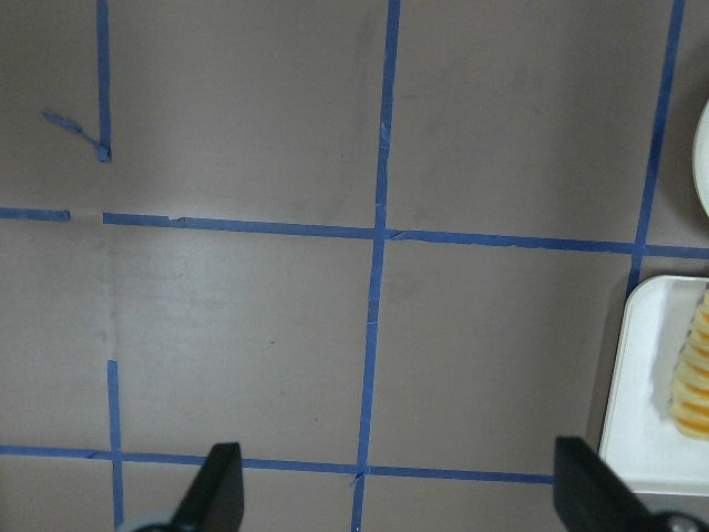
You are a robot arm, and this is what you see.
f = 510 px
[request] Estimate the true distance between pixel (418, 371) and pixel (408, 79). Answer in cm. Answer in JSON.
[reply] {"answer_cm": 26.5}
[request] How far away from the viewer does pixel (408, 79) sit in cm? Answer in JSON.
[reply] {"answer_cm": 43.3}
[request] What depth does the camera see pixel (341, 49) at in cm? Answer in JSON.
[reply] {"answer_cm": 42.8}
[request] Need depth of pixel (105, 114) from the camera. Answer in cm. Answer in JSON.
[reply] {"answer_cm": 43.9}
[request] Compute the norm of the vector from pixel (294, 108) to pixel (411, 510). Answer in cm. Answer in JSON.
[reply] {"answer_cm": 40.8}
[request] Looking at this photo, is pixel (411, 510) or pixel (294, 108) farther from where the picture was taken? Answer in JSON.
[reply] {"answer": "pixel (411, 510)"}
[request] What's the depth to pixel (418, 371) in cm? Answer in JSON.
[reply] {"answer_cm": 49.1}
